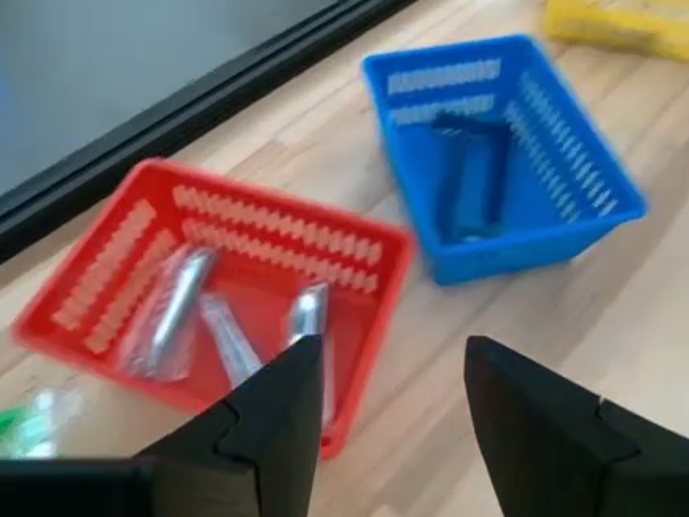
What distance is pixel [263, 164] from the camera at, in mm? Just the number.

351

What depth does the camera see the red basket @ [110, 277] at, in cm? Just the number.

26.5

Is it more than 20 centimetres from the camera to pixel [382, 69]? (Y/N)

Y.

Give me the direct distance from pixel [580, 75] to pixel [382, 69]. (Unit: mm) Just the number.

176

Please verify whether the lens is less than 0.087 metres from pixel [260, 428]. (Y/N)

Y.

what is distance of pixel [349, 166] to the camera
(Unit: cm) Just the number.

34.9

